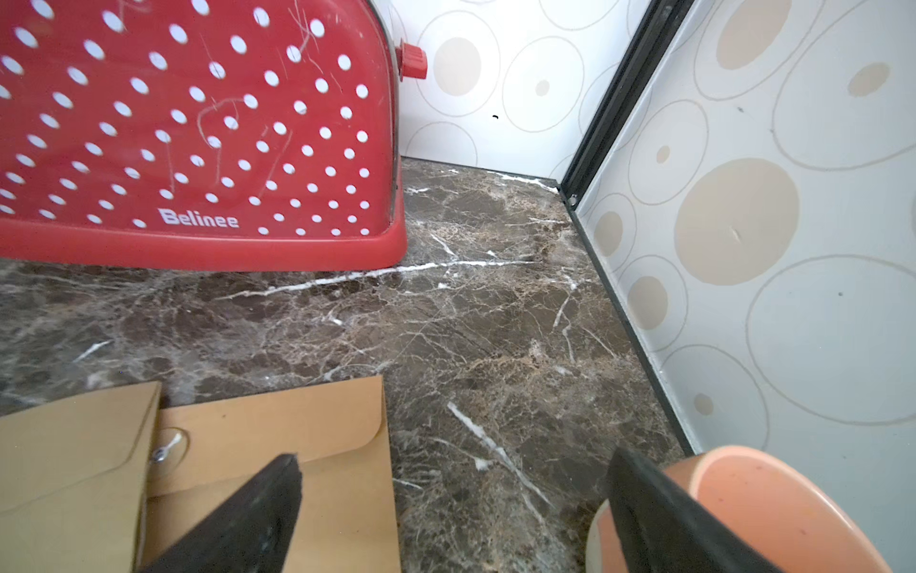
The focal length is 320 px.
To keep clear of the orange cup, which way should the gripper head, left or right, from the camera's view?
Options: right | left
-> left
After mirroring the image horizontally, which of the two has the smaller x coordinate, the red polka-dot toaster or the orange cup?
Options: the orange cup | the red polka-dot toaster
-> the orange cup
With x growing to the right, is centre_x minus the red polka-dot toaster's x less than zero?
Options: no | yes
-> no
